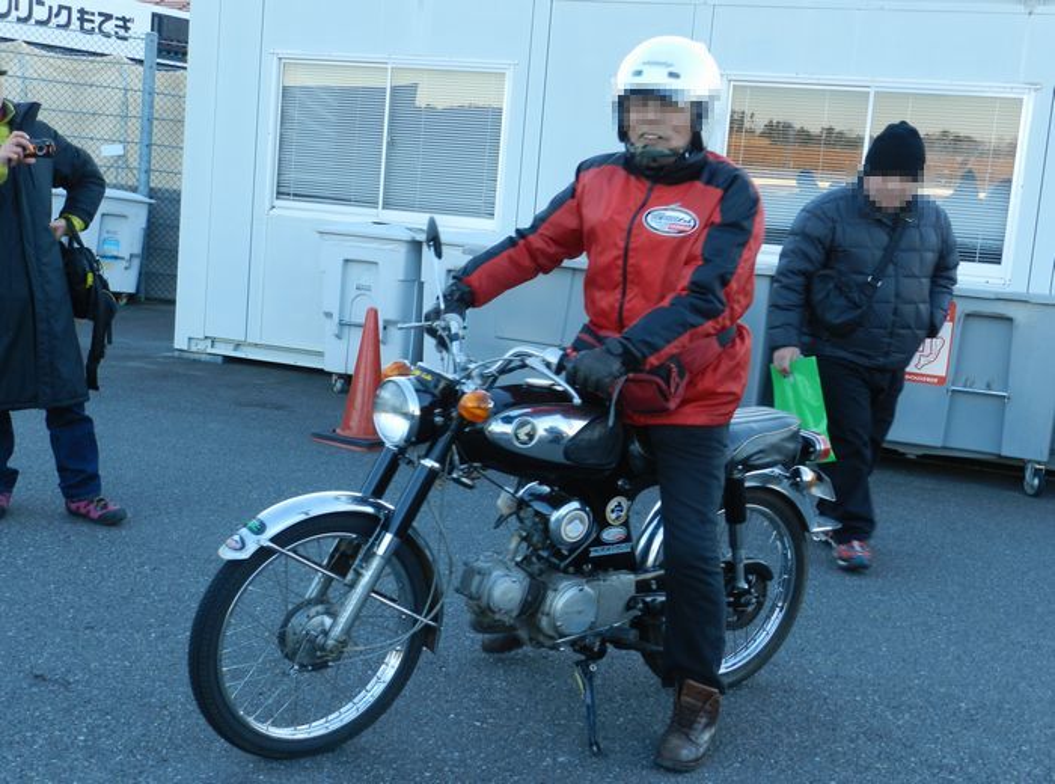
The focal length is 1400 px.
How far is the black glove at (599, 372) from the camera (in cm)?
307.3
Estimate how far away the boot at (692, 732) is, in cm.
336.8
